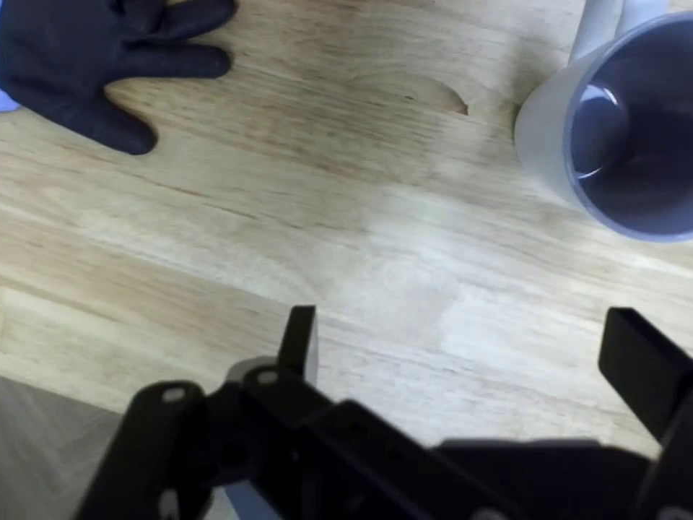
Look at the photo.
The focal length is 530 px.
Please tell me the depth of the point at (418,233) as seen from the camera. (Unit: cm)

About 34.7 centimeters from the camera.

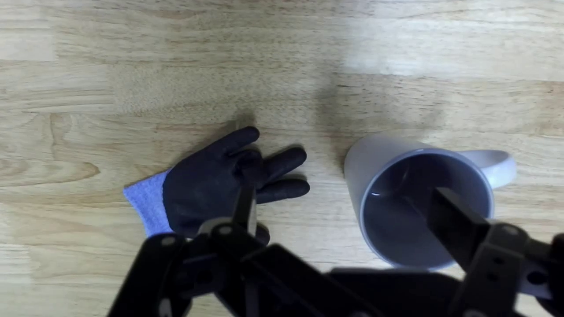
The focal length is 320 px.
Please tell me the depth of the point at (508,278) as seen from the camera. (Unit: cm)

About 8.5 centimeters from the camera.

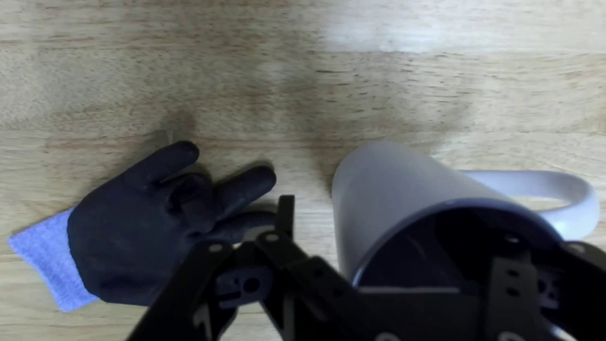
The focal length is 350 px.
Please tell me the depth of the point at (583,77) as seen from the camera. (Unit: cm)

About 22.8 centimeters from the camera.

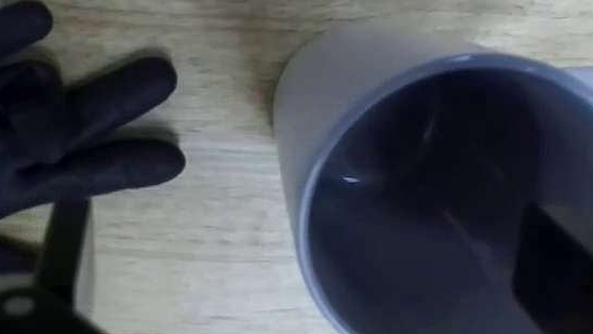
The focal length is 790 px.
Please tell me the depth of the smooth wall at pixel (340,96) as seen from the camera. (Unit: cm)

About 20.5 centimeters from the camera.

